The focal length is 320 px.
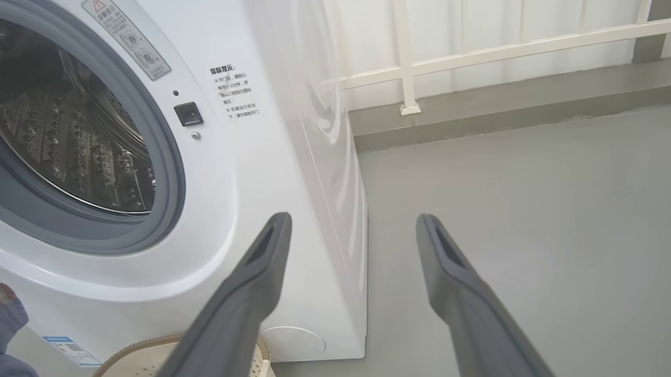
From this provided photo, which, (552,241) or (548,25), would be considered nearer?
(552,241)

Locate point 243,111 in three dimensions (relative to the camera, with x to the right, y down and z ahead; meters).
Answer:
(-0.082, -0.069, 0.286)

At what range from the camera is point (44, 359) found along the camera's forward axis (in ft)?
2.183

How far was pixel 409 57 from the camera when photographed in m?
1.081

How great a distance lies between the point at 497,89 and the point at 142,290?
1.252 metres

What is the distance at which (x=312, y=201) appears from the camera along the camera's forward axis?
341mm

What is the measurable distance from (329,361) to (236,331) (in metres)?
0.531

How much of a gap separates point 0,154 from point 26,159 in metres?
0.036

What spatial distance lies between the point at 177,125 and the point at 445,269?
0.315 m

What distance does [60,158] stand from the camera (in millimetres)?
605

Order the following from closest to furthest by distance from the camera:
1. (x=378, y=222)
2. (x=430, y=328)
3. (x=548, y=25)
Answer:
(x=430, y=328) → (x=378, y=222) → (x=548, y=25)

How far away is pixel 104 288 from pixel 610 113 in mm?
1384

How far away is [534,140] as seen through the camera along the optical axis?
95.6 centimetres

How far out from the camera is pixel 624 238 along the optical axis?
0.589m

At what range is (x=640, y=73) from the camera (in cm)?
102.7

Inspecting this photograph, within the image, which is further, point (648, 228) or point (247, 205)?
point (648, 228)

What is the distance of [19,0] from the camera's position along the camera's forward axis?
0.267m

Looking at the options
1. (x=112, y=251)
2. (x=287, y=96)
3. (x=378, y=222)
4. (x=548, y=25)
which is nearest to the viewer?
(x=287, y=96)

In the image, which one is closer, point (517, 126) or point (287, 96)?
point (287, 96)

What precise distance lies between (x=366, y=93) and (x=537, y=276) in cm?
87.3

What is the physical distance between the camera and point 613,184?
0.716 meters

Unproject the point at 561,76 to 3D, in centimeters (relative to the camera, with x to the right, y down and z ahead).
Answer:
(84.1, -42.0, 115.2)

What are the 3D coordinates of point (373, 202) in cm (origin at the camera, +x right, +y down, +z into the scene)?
(10.7, 3.9, 89.8)
